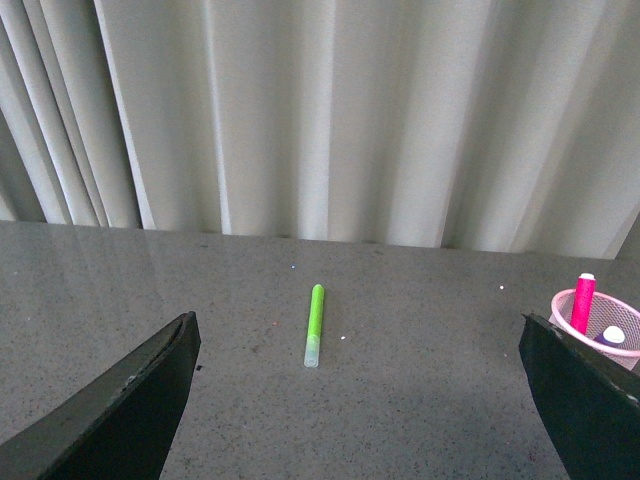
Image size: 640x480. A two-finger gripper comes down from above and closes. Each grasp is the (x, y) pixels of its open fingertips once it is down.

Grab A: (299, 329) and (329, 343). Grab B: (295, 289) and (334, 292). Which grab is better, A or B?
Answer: A

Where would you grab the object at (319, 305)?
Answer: [[300, 323], [330, 325]]

